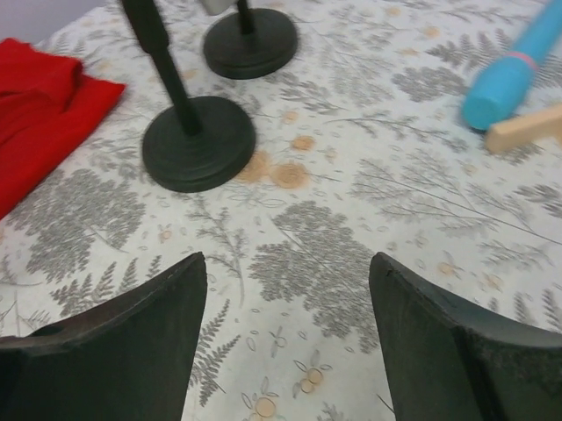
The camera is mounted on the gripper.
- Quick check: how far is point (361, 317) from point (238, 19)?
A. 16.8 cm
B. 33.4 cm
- B. 33.4 cm
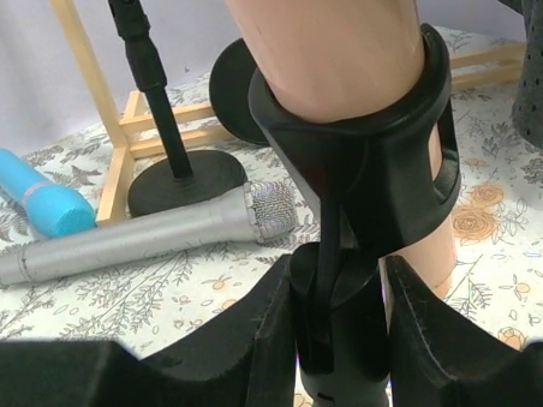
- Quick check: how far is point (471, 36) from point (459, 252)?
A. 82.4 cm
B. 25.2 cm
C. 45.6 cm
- C. 45.6 cm
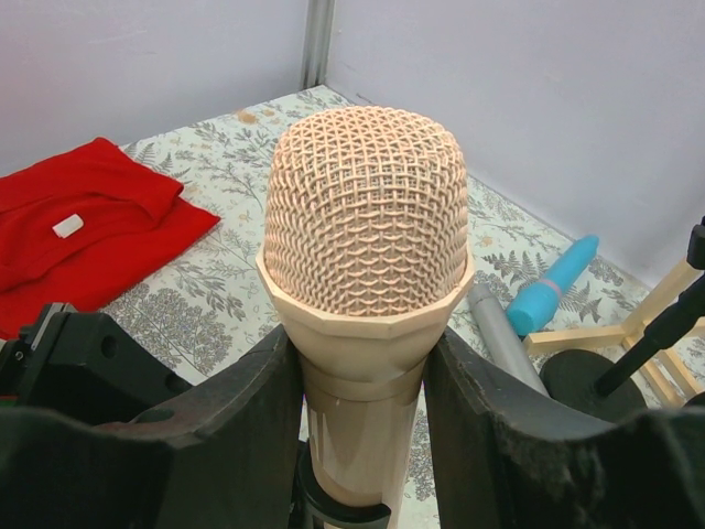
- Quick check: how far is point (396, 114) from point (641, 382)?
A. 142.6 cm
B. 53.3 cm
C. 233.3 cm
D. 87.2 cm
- B. 53.3 cm
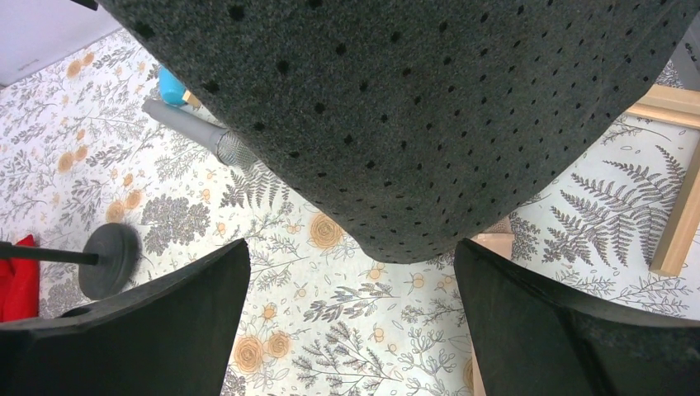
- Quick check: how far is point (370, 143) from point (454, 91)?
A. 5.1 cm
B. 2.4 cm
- A. 5.1 cm
